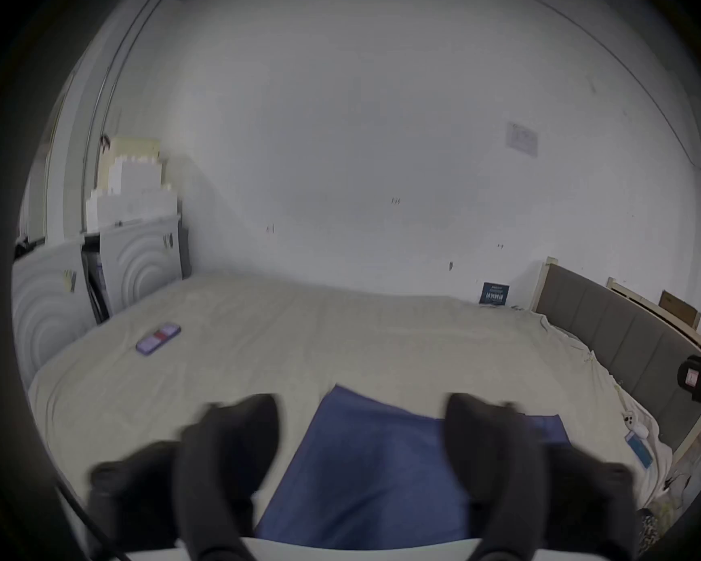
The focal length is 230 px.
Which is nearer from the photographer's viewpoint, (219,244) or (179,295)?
(179,295)

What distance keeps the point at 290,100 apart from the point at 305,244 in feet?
2.665

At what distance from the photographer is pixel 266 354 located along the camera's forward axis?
0.586m

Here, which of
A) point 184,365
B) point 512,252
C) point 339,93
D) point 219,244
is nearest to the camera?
point 184,365

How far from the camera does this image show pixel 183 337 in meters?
0.590

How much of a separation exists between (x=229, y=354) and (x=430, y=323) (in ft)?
2.352

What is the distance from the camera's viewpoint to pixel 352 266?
1202 mm

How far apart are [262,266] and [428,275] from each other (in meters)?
0.925

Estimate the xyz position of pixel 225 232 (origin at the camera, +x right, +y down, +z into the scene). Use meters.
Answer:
(-0.748, -0.294, 1.227)

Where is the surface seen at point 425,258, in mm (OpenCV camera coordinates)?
(391, -120, 1149)

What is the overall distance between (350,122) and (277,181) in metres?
0.483

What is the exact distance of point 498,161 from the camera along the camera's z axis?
944mm

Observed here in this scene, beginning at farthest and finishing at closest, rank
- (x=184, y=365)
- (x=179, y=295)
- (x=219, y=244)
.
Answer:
(x=219, y=244)
(x=179, y=295)
(x=184, y=365)

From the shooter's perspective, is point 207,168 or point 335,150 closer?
point 335,150

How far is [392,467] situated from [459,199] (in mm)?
1150

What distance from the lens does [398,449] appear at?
0.347m

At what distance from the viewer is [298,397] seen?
0.458 m

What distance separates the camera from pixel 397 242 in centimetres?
114.1

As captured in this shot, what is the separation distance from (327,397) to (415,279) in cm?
86.7

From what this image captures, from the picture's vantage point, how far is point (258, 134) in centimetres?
103.7

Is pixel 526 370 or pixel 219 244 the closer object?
pixel 526 370

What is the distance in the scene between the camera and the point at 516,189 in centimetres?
97.1

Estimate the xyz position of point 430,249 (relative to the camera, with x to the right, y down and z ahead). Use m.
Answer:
(0.415, -0.166, 1.133)
